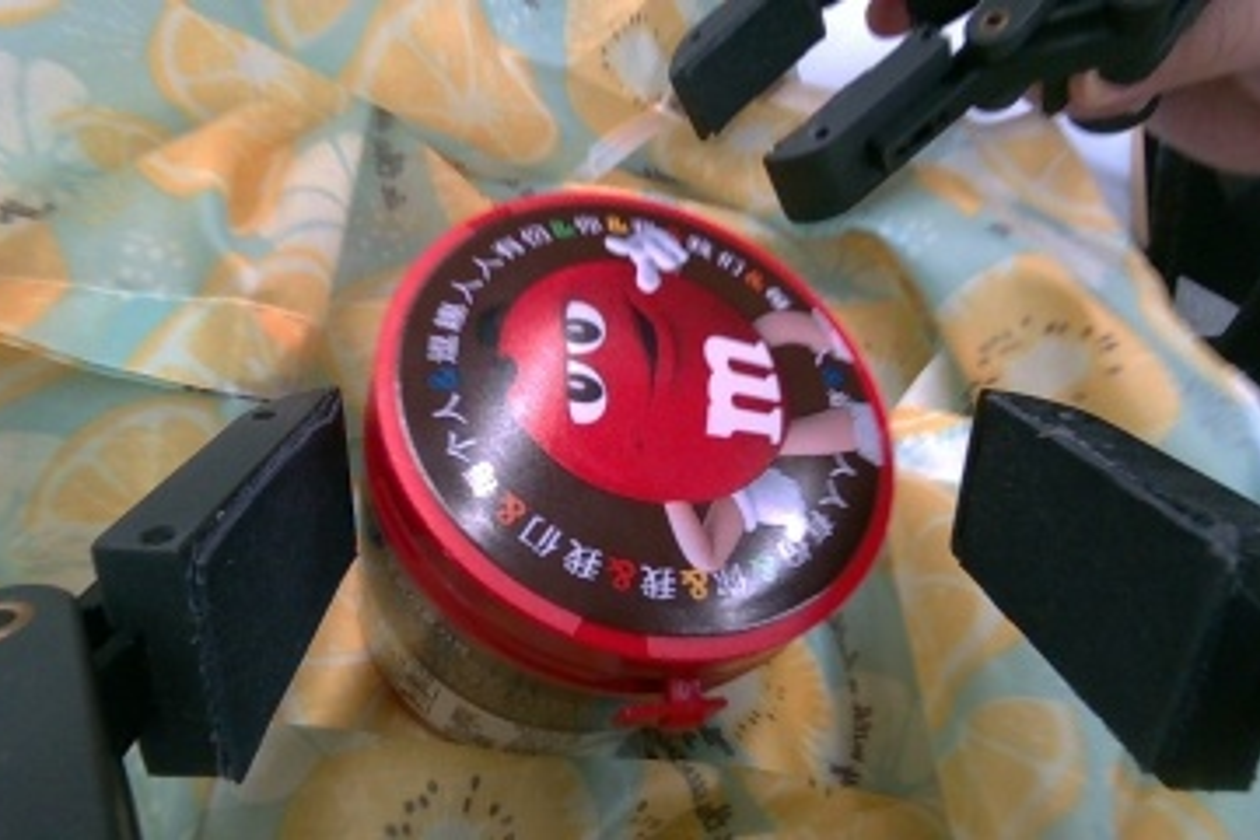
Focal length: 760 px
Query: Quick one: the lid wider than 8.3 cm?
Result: no
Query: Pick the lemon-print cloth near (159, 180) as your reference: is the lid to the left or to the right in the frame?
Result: right
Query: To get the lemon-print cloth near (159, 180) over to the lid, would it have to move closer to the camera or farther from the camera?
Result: closer
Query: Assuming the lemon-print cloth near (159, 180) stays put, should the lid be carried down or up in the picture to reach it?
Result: up
